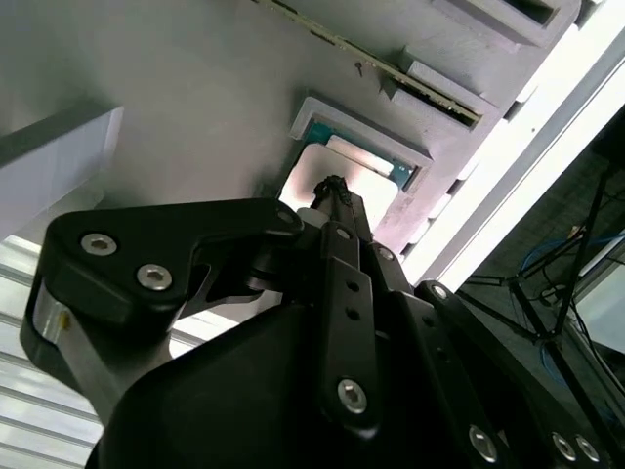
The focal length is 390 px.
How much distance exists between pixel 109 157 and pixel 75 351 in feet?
0.399

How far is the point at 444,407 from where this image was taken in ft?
0.234

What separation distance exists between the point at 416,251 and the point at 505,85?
0.087 metres

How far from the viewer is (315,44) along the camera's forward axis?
0.478 feet

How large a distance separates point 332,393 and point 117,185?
0.157 meters

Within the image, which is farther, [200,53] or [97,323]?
[200,53]

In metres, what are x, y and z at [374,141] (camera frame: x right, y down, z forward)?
(0.025, -0.035, 0.152)

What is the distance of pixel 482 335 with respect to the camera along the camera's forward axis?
0.359 ft

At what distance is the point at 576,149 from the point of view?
0.169m

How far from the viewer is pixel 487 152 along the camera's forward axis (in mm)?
171

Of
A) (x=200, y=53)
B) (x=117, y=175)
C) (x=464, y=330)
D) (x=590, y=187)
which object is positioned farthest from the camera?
(x=590, y=187)

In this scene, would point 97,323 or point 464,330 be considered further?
point 464,330

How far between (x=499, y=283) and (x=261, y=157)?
1093 mm

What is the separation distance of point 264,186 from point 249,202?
0.066 meters

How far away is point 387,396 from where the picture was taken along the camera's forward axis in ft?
0.255

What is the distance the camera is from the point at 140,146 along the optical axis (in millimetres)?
170

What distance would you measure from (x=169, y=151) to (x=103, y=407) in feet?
0.413

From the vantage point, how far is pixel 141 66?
0.153 m

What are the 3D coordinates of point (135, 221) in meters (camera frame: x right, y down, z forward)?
(-0.039, -0.002, 0.086)

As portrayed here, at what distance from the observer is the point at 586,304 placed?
3.655ft

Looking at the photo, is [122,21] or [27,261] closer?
[122,21]

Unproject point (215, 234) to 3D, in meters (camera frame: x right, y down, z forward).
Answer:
(-0.024, 0.001, 0.095)

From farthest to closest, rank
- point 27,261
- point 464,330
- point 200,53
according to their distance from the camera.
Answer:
point 27,261 → point 200,53 → point 464,330
